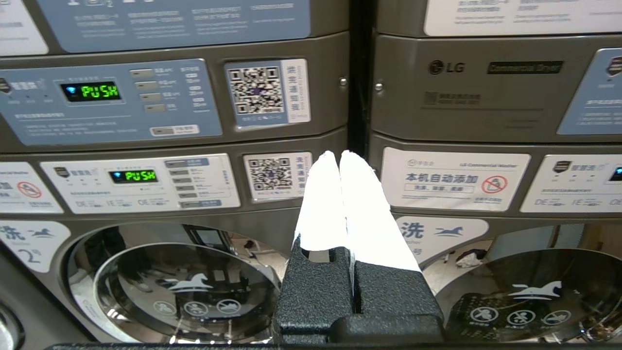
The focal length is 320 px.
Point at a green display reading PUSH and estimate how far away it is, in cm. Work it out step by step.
Location: (99, 91)
Opposite edges: (63, 93), (118, 90)
Apparent size = sqrt((118 - 63)^2 + (93 - 90)^2) = 55 px
Physical size: about 6.9 cm
Distance = focal length * physical size / apparent size = 320 * 6.9 / 55 = 40.1 cm
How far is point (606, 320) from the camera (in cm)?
72.1
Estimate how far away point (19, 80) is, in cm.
38.7
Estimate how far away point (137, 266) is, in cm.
65.8
